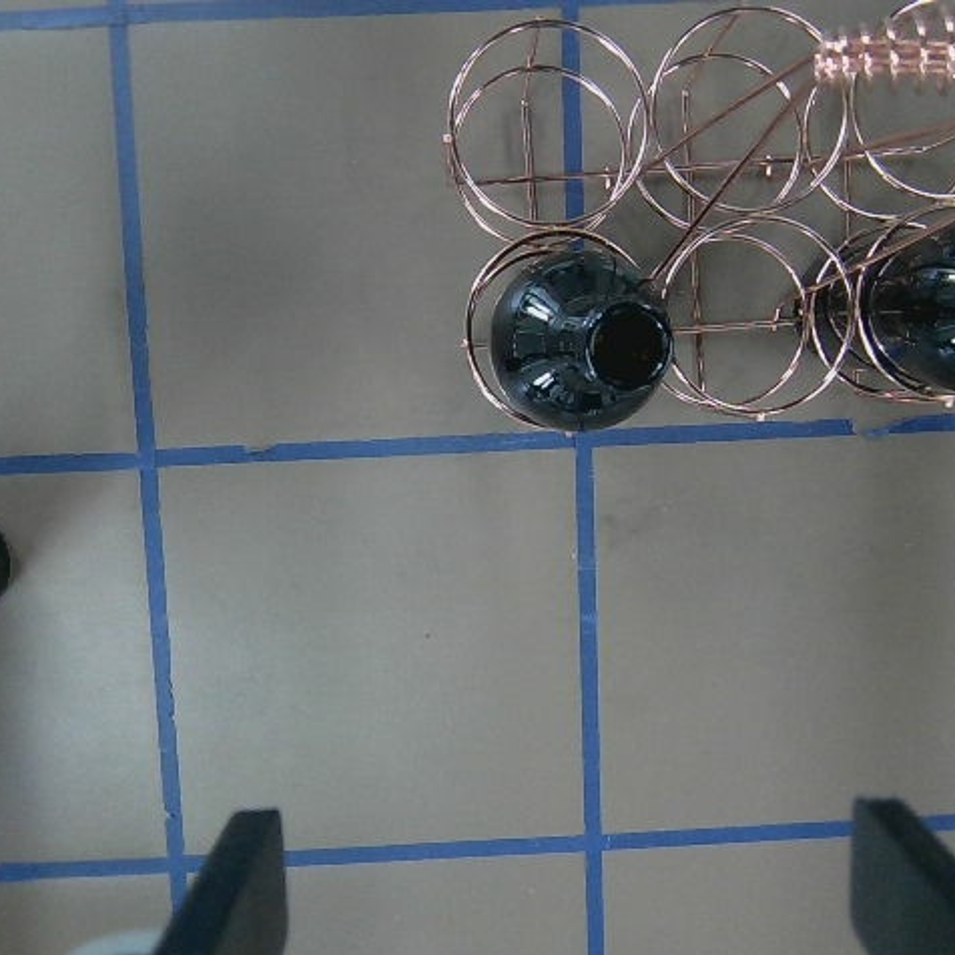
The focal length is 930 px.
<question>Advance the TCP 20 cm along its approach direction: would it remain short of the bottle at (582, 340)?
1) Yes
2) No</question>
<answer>2) No</answer>
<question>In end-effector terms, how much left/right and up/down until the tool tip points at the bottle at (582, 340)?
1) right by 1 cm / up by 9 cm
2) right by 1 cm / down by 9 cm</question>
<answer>1) right by 1 cm / up by 9 cm</answer>
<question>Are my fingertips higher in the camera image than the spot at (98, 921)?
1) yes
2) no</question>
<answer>1) yes</answer>
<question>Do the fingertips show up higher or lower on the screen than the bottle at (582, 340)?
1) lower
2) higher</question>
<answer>1) lower</answer>
